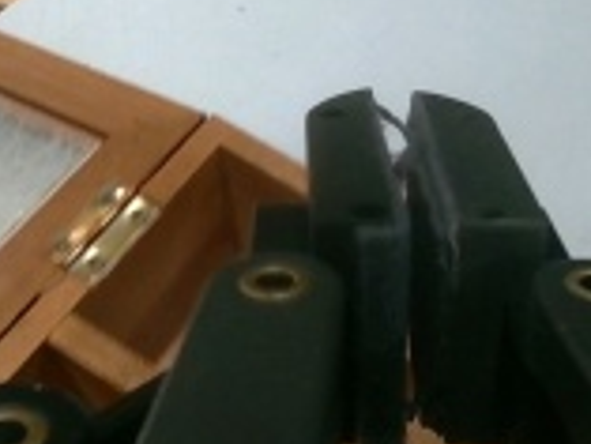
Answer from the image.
**Let me know whether the surface at (536, 276) is farther from the camera than 10 centimeters. (yes/no)**
No

**Is a brass hinge in the frame? (yes/no)**
Yes

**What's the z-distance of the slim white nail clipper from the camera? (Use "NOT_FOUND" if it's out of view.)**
NOT_FOUND

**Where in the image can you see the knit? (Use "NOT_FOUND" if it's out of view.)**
NOT_FOUND

